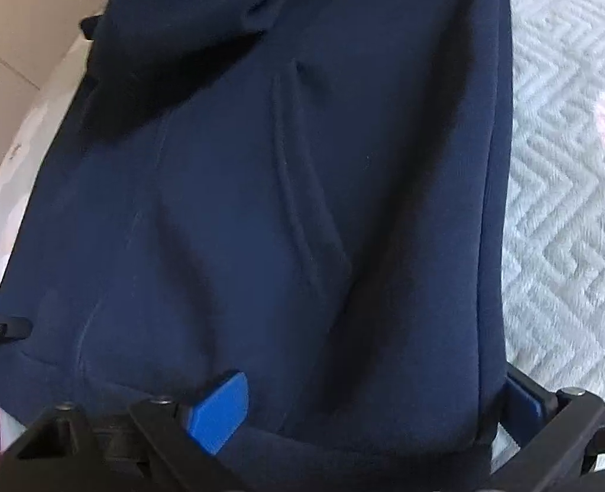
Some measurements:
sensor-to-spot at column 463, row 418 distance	118 millimetres
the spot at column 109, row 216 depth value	313 millimetres
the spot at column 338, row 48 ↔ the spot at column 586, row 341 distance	213 millimetres
